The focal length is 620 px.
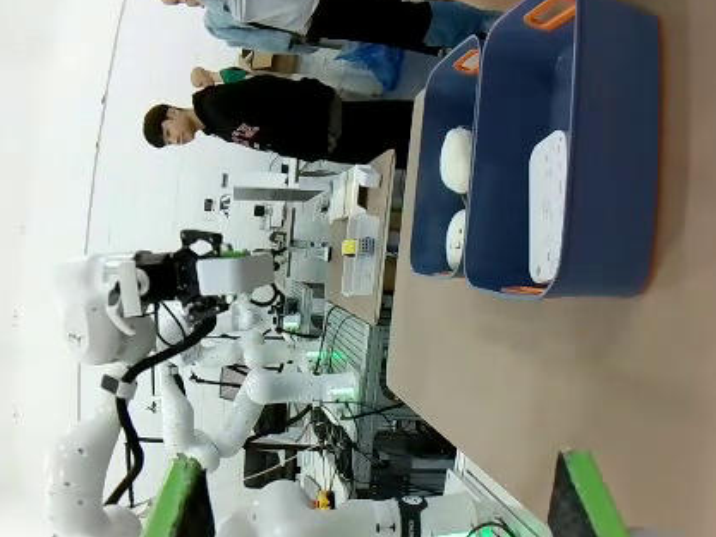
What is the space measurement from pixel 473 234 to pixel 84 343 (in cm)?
59.9

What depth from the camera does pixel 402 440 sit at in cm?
280.9

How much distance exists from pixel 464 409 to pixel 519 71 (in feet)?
1.49

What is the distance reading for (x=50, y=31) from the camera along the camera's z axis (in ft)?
15.39

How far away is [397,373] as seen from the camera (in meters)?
1.18

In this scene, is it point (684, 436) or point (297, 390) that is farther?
point (297, 390)

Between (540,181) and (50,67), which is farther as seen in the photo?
(50,67)

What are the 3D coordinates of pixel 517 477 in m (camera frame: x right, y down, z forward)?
(0.179, 0.232, 0.651)

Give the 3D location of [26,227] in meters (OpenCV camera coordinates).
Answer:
(-2.775, -0.374, 4.706)

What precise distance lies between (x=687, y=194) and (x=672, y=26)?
149mm

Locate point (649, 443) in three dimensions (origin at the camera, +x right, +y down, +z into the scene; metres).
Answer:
(0.232, 0.137, 0.443)

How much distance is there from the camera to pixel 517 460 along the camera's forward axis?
66.2 centimetres

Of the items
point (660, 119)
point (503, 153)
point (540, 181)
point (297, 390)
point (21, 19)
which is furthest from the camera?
point (21, 19)

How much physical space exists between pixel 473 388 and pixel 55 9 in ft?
17.65

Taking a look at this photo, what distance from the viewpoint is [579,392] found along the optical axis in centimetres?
55.9

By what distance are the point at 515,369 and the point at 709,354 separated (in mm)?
319

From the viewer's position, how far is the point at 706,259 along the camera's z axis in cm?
40.6

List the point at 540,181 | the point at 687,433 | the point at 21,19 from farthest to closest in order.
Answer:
the point at 21,19
the point at 540,181
the point at 687,433

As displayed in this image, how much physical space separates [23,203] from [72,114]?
861mm

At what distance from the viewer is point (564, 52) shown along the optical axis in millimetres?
614

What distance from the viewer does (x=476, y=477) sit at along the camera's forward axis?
1100mm

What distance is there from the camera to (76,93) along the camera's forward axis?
4.78m
